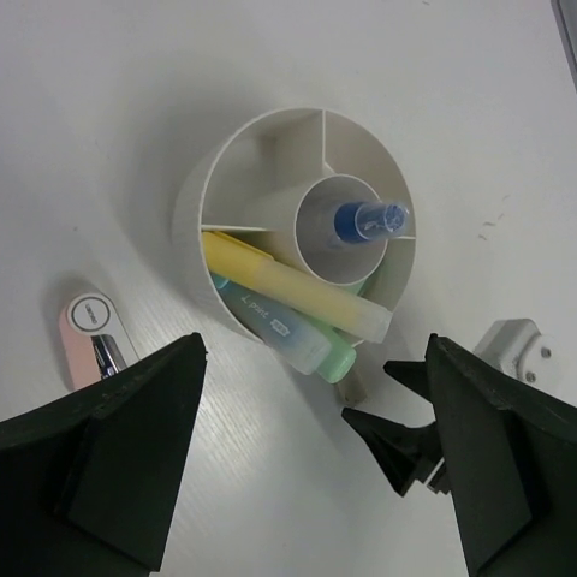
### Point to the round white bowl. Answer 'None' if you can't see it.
(236, 156)

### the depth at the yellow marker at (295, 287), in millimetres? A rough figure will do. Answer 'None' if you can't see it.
251

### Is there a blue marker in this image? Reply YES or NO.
YES

